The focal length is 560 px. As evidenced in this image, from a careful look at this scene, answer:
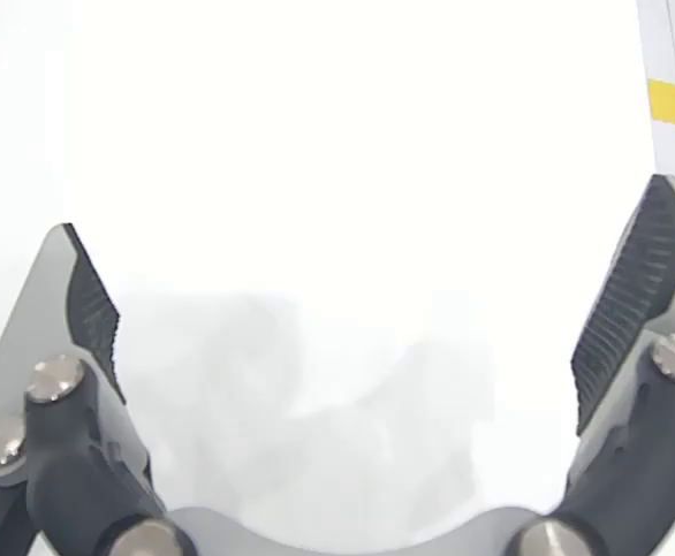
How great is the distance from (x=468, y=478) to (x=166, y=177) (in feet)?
0.495

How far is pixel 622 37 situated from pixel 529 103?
73 mm

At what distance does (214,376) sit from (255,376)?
13mm

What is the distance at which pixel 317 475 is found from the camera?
190mm

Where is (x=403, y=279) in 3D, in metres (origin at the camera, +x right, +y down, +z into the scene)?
(0.024, 0.003, 0.214)

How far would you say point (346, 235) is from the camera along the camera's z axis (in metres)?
0.217

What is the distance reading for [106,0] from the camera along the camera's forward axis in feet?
0.773

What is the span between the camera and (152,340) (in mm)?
196

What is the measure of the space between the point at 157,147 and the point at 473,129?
0.433 feet

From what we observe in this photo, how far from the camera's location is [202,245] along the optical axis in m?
0.210

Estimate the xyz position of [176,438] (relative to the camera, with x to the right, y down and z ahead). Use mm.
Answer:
(-50, 50, 189)

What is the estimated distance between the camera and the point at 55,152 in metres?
0.216

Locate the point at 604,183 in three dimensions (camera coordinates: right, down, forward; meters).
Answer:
(0.115, -0.036, 0.233)

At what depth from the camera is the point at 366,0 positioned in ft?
0.819

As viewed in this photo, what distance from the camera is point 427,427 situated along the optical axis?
19.8cm

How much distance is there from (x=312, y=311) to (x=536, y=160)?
4.56 inches

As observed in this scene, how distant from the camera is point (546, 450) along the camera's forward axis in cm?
20.0

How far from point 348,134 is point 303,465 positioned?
0.123m
